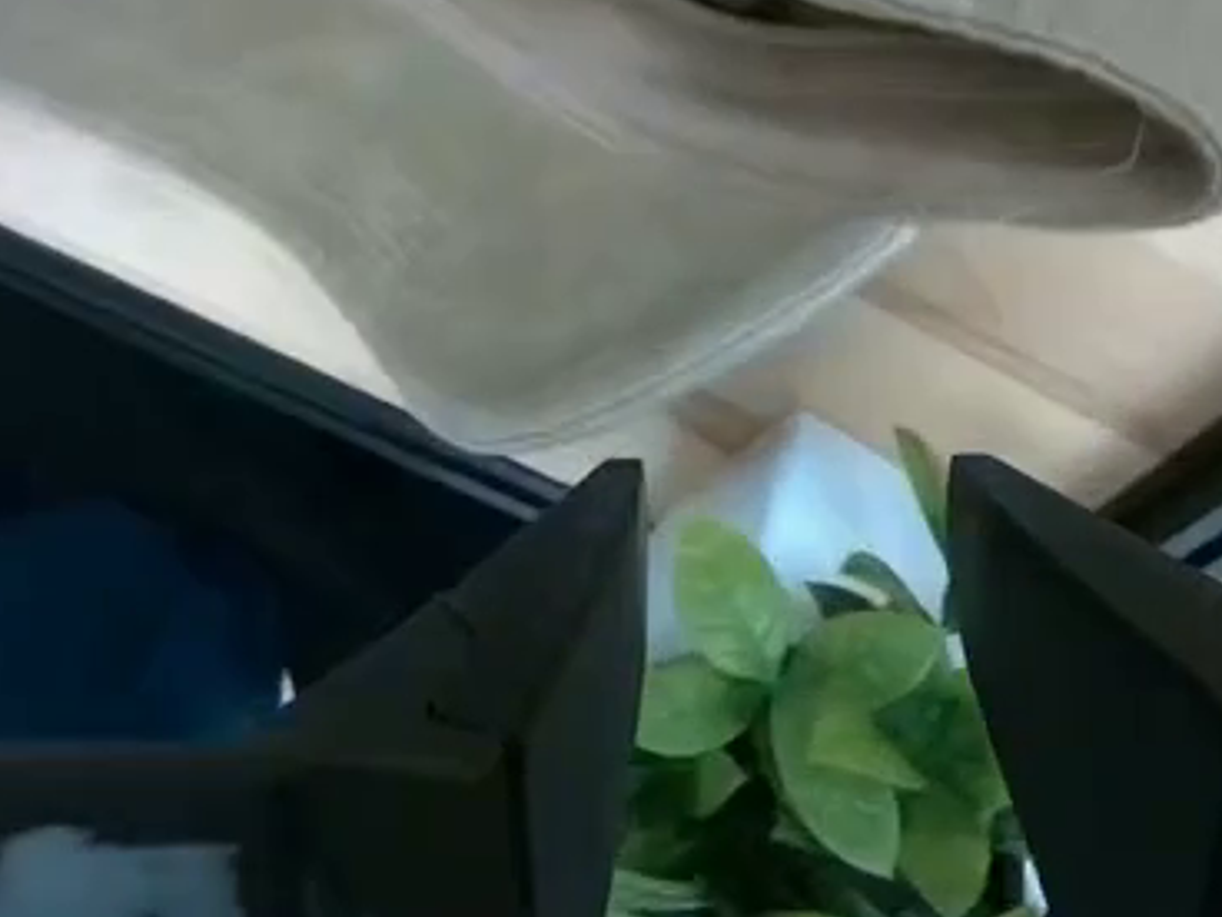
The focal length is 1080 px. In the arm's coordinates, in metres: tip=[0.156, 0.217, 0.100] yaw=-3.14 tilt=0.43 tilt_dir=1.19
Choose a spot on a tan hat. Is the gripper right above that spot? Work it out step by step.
Tan hat: at (606, 18)
Spot straight below the gripper: (866, 160)
Gap right in the image: about -0.046 m
Gap up in the image: about 0.002 m
Image right, in the arm's axes = (cos(yaw), sin(yaw)) = (cos(-3.14), sin(-3.14)) = (-1.000, -0.002)
Image up, in the arm's axes = (-sin(yaw), cos(yaw)) = (0.002, -1.000)
Move = gap right * image right + gap up * image up = -0.046 * (-1.000, -0.002) + 0.002 * (0.002, -1.000) = (0.046, -0.002) m
New position = tip + move = (0.156, 0.217) + (0.046, -0.002) = (0.202, 0.215) m
Distance to move = sqrt(0.046^2 + (-0.002)^2) = 0.046 m
Lined up (within 0.02 m)? 0.046 >= 0.02, so no
